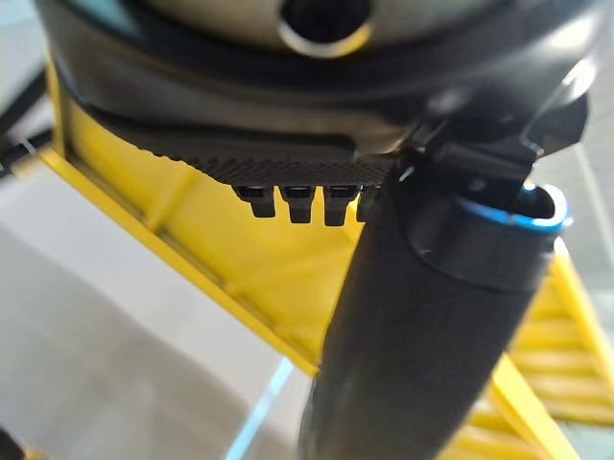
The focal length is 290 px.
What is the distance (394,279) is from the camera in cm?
5.7

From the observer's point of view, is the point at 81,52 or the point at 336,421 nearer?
the point at 81,52

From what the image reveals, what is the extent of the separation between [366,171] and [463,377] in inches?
1.95

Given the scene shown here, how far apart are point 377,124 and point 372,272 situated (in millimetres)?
29

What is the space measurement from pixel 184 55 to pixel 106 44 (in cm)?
1.2

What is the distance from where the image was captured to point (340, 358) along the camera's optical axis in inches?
2.81

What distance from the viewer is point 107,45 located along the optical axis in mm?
45

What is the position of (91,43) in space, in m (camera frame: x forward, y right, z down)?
(0.045, -0.035, -0.031)

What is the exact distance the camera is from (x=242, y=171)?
0.088 m

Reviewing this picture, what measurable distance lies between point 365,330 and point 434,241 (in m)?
0.026

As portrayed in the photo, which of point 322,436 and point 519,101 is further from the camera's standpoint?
point 322,436

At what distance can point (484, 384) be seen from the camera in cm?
6.0

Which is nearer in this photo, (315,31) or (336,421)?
(315,31)

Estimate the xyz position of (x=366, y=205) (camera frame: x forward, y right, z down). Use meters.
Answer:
(0.118, 0.019, -0.014)

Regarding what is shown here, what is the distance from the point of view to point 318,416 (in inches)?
3.29

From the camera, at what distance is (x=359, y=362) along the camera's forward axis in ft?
0.223

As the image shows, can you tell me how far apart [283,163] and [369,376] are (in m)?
0.059

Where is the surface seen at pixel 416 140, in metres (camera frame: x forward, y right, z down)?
(0.051, 0.017, -0.018)

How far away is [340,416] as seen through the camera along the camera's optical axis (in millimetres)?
77

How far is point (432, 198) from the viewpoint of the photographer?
0.162 feet
